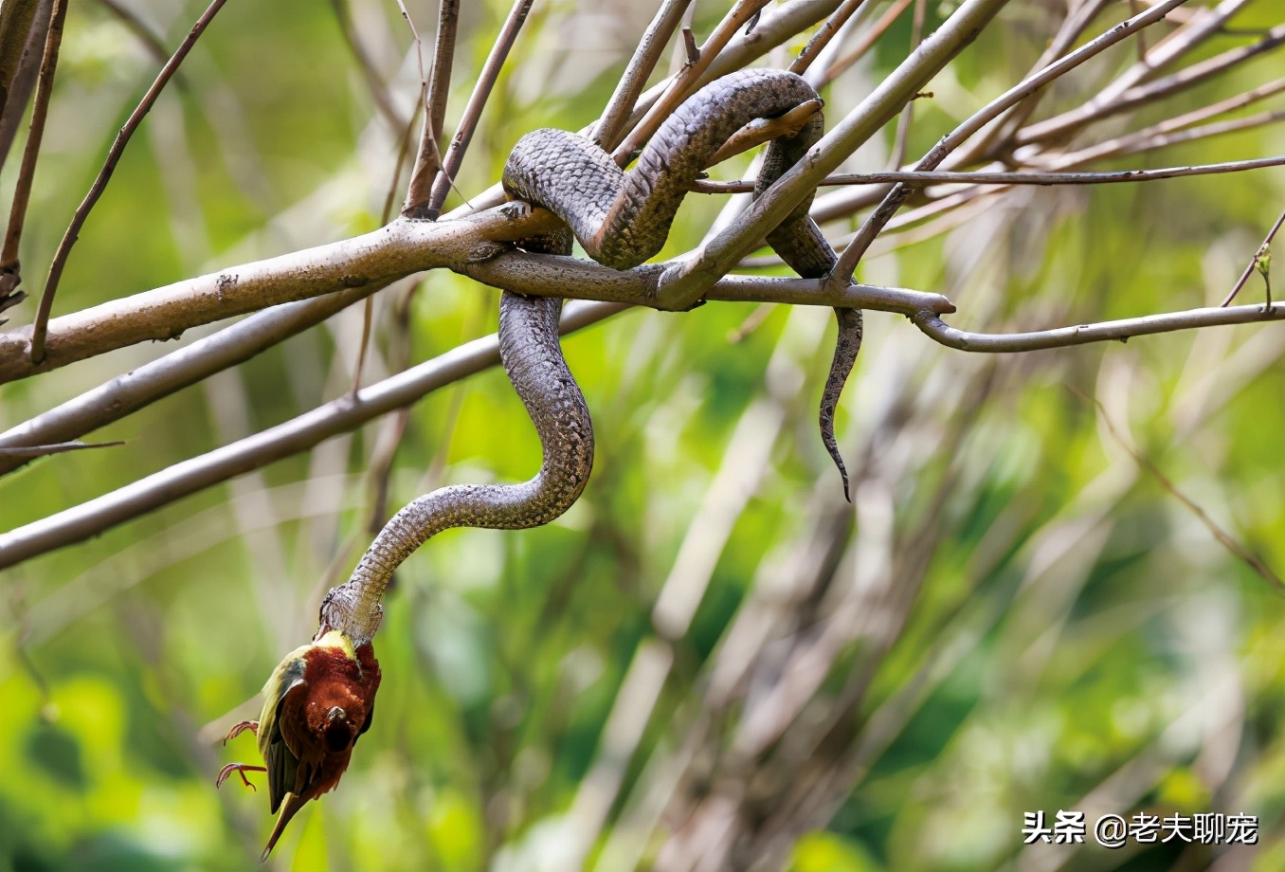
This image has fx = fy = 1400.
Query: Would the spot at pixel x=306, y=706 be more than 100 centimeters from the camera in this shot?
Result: No
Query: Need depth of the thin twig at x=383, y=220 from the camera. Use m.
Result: The depth is 0.589 meters.
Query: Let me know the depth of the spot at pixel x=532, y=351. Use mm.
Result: 465 millimeters, roughly.
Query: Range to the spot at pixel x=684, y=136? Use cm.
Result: The depth is 41.0 centimeters.
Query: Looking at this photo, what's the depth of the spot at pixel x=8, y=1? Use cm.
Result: I'd estimate 51.0 centimeters.
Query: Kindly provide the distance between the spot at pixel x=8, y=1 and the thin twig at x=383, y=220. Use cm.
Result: About 16.0 centimeters apart.
